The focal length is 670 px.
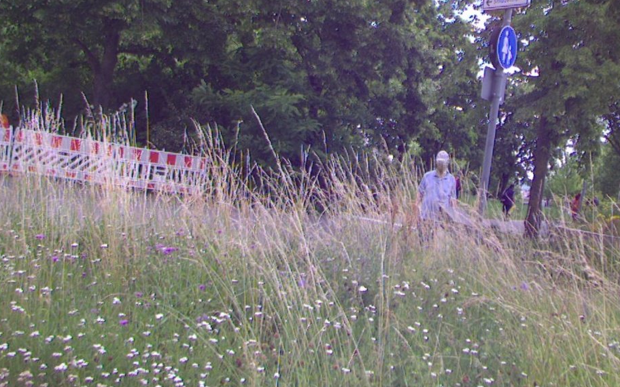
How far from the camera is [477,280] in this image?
18.3ft

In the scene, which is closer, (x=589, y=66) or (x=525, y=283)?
(x=525, y=283)

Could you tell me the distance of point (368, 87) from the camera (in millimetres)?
19164

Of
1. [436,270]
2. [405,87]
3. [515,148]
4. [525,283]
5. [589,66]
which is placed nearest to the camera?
[436,270]

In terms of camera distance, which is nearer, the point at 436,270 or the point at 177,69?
the point at 436,270

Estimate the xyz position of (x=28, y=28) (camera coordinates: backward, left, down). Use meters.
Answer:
(-21.40, 8.42, -4.85)

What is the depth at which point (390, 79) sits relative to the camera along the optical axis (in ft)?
67.1

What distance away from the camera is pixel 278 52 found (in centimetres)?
1699

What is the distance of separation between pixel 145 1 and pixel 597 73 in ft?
39.1

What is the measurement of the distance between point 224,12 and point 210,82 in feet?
10.6

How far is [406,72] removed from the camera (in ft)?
61.1

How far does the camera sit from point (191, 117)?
57.4 ft

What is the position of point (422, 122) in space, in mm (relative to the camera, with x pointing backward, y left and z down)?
(-19493, -3334, -2024)

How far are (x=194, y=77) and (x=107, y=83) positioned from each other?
140 inches

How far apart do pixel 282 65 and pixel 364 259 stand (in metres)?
13.9

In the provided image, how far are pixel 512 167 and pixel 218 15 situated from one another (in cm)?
3295

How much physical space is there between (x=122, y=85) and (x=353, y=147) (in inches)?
284

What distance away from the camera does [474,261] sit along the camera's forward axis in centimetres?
505

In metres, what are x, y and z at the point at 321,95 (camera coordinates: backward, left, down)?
(-19.32, -0.35, -2.73)

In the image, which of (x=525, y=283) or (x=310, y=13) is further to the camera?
(x=310, y=13)

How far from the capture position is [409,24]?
19.5 m

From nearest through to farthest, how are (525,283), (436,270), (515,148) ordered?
(436,270)
(525,283)
(515,148)

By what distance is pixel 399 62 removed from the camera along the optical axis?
18.2 meters
